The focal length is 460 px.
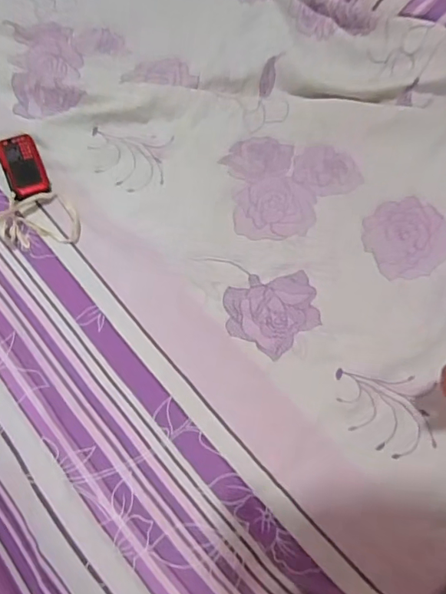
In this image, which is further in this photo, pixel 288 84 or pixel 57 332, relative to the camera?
pixel 288 84

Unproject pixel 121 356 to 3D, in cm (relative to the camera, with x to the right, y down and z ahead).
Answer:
(-15.1, 9.1, 65.5)

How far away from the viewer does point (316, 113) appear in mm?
917

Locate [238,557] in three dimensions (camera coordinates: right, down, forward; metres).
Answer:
(0.018, 0.321, 0.533)

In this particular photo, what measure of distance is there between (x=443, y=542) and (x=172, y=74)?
2.766ft

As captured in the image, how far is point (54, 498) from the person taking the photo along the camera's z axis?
52.2cm

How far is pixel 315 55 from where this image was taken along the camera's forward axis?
0.969 m

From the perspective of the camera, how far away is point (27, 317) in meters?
0.654

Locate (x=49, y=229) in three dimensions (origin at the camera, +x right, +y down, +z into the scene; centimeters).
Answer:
(-28.5, -10.5, 73.7)

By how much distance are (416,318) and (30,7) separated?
913 mm

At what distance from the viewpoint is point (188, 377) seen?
65.6 centimetres

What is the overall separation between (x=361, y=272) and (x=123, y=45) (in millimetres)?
617

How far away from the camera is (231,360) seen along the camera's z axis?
680 millimetres

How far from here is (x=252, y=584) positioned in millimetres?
525

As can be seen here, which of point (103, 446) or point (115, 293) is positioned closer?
point (103, 446)

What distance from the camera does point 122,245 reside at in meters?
0.741

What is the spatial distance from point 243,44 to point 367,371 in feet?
2.244

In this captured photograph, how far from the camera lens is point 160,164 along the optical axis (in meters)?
0.817

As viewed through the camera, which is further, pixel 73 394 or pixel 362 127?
pixel 362 127

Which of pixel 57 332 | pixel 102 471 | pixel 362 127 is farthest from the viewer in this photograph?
pixel 362 127

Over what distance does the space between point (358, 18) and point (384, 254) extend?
1.429 ft

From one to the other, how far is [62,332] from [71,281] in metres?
0.090

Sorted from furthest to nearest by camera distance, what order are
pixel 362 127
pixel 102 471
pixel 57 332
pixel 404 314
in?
pixel 362 127 → pixel 404 314 → pixel 57 332 → pixel 102 471
